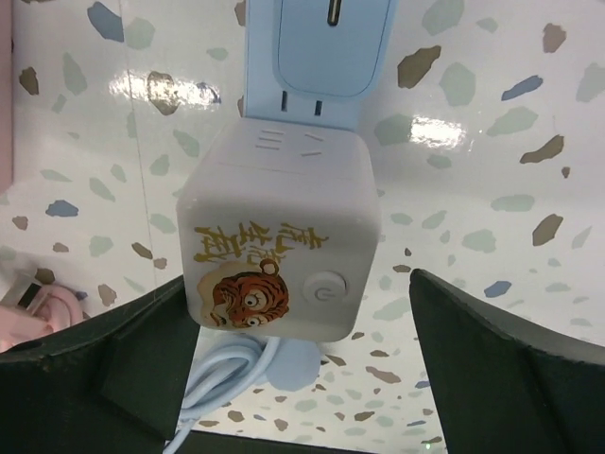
**What's the front-to-back distance from point x=217, y=261 to point x=237, y=381, relative to the camera?**
15.1 cm

